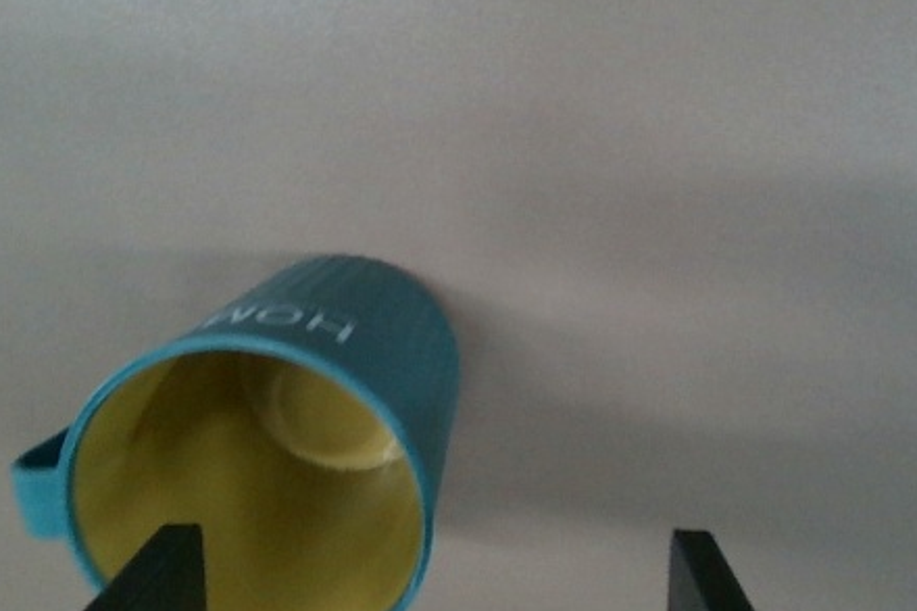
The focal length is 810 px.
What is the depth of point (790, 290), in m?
0.25
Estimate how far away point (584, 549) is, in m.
0.28
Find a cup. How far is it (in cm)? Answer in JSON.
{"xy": [286, 426], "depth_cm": 26.4}
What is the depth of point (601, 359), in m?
0.26
